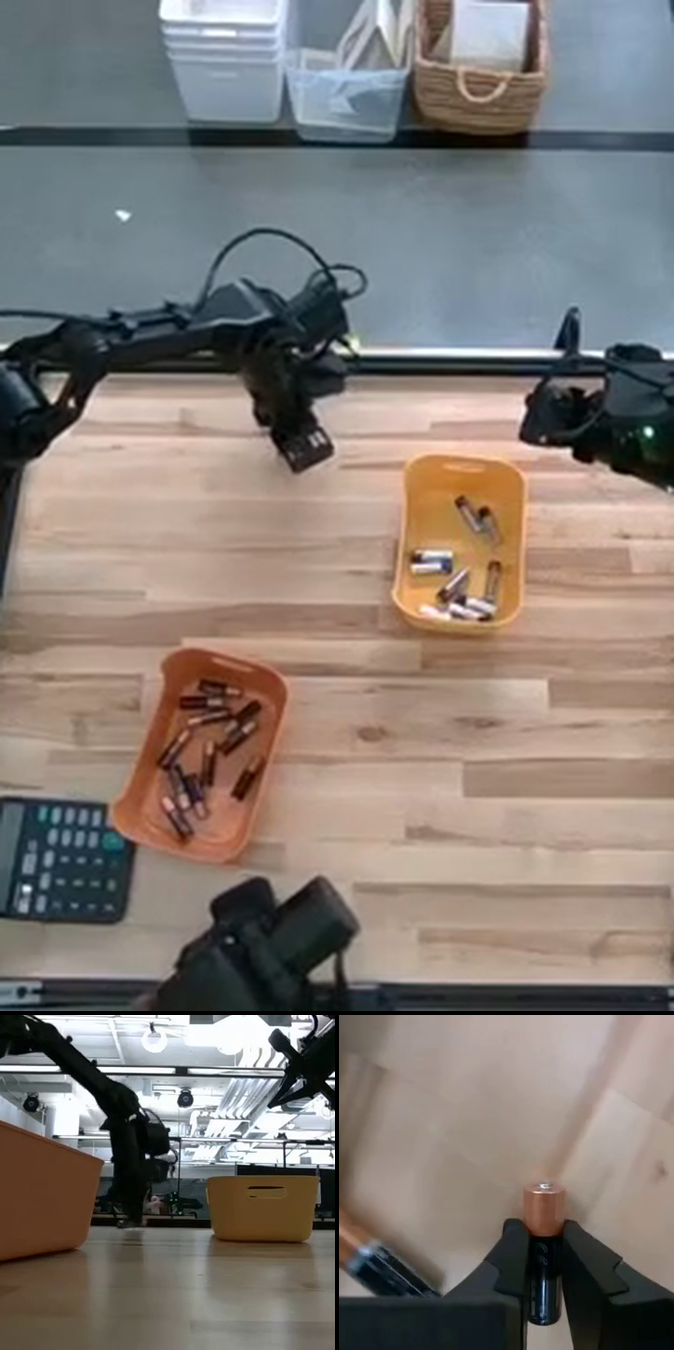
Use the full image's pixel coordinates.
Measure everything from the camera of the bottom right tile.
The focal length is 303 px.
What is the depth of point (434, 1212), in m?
0.096
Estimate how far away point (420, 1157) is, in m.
0.092
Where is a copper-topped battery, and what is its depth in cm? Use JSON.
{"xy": [543, 1214], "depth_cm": 9.3}
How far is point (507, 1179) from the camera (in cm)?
9.6
